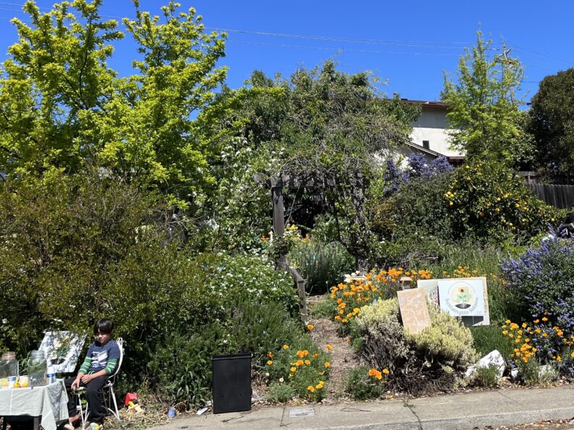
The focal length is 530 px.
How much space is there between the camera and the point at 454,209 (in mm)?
11260

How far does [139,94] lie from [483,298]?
281 inches

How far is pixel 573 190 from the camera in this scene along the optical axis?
542 inches

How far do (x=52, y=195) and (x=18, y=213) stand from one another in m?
0.50

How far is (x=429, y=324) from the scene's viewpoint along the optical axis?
20.6ft

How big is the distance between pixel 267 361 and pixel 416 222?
596 centimetres

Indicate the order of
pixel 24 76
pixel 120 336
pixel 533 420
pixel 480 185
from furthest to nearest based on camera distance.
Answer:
pixel 480 185, pixel 24 76, pixel 120 336, pixel 533 420

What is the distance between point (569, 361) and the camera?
20.3ft

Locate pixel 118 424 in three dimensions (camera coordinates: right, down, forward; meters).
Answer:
(-1.77, 2.20, 5.58)

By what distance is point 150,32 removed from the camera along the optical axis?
416 inches

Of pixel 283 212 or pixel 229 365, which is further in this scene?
pixel 283 212

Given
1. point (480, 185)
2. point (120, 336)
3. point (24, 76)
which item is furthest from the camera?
point (480, 185)

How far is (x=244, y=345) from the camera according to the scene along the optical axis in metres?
6.57

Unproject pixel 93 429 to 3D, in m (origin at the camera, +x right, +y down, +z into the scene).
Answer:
(-1.96, 2.18, 5.41)

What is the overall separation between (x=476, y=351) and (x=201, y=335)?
11.1ft

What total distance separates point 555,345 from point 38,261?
6282mm

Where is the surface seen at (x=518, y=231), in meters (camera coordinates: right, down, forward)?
(4.85, 0.35, 10.81)

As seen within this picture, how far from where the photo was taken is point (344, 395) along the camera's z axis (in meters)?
6.10

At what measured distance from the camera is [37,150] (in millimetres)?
8542

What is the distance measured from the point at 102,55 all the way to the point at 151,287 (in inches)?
232

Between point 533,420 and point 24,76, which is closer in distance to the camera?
point 533,420

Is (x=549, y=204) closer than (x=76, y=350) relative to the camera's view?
No

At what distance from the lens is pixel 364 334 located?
6.83 meters
